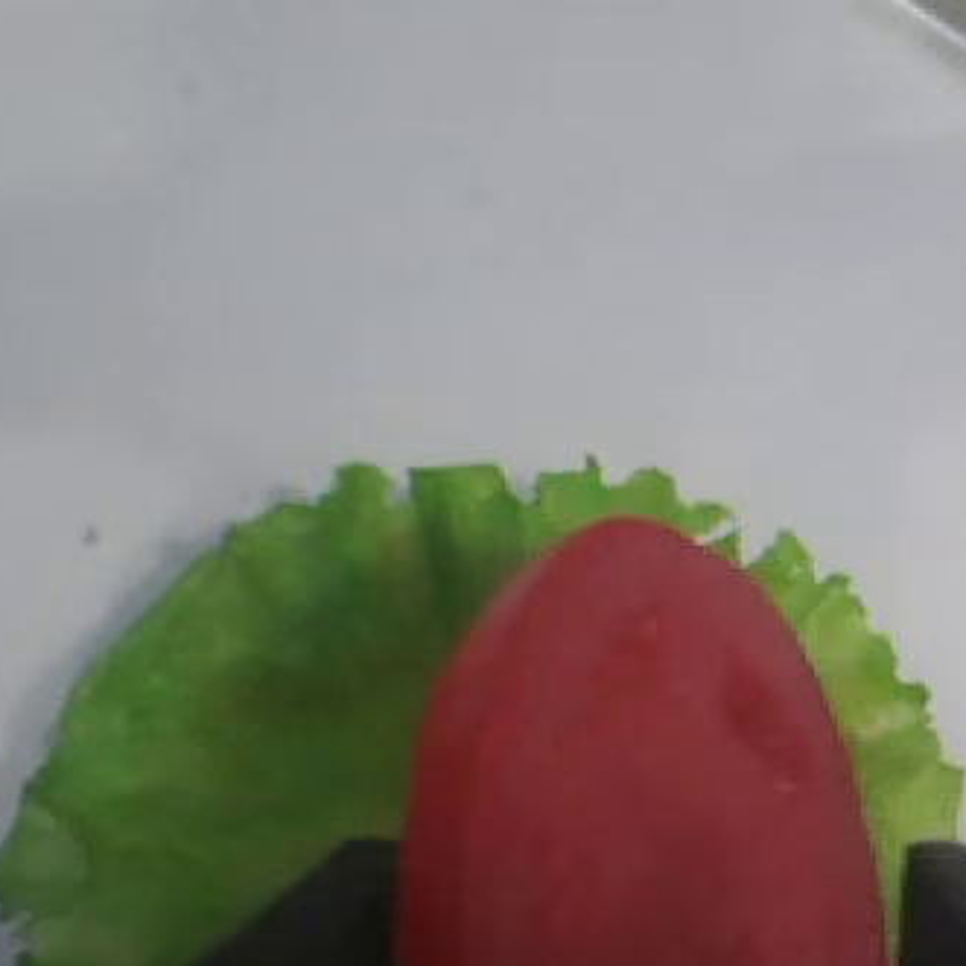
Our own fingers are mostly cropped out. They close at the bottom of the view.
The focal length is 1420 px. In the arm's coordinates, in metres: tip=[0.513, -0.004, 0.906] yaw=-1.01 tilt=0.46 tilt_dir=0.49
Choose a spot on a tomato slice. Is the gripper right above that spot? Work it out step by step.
Tomato slice: pixel (643, 935)
Where the gripper would land: (659, 948)
Offset right in the picture ~ -0.001 m
Offset up in the picture ~ 0.002 m
Picture right, in the arm's axes = (cos(yaw), sin(yaw)) = (cos(-1.01), sin(-1.01)) = (0.532, -0.847)
Picture up, in the arm's axes = (-sin(yaw), cos(yaw)) = (0.847, 0.532)
Move = offset right * picture right + offset up * picture up = -0.001 * (0.532, -0.847) + 0.002 * (0.847, 0.532) = (0.001, 0.002) m
New position = tip + move = (0.513, -0.004) + (0.001, 0.002) = (0.514, -0.002) m
Distance to move = sqrt(0.001**2 + 0.002**2) = 0.002 m
Lined up (within 0.02 m)? 0.002 < 0.02, so yes
